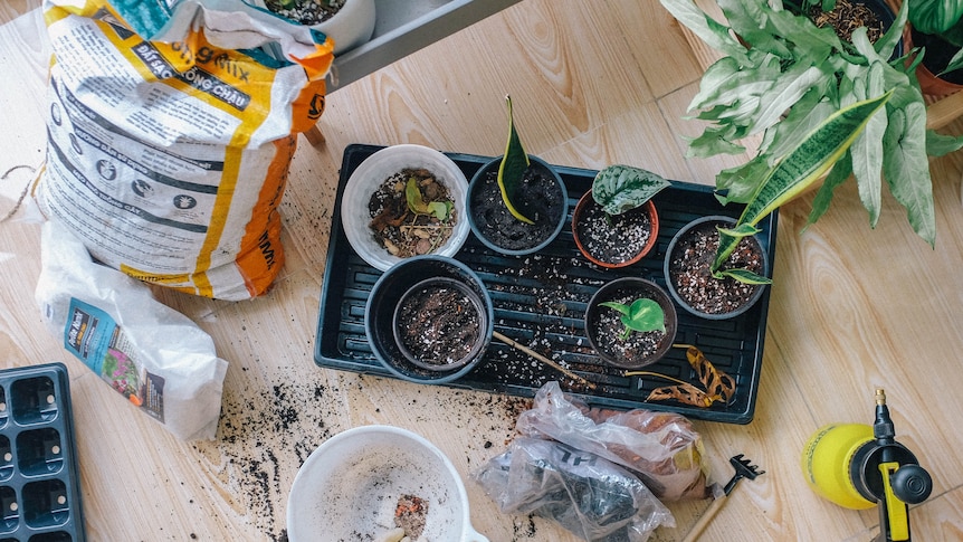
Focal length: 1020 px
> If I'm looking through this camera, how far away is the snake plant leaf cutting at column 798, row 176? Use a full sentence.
The camera is separated from the snake plant leaf cutting at column 798, row 176 by 0.94 metres.
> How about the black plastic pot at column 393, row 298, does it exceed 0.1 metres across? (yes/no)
Yes.
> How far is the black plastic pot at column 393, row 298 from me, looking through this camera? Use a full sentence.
The black plastic pot at column 393, row 298 has a depth from the camera of 1.22 metres.
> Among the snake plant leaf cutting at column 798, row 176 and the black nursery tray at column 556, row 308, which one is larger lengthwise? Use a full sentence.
Of the snake plant leaf cutting at column 798, row 176 and the black nursery tray at column 556, row 308, the object with the longer maximum extent is the black nursery tray.
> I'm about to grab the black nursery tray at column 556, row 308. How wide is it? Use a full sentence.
The black nursery tray at column 556, row 308 has a width of 0.28 metres.
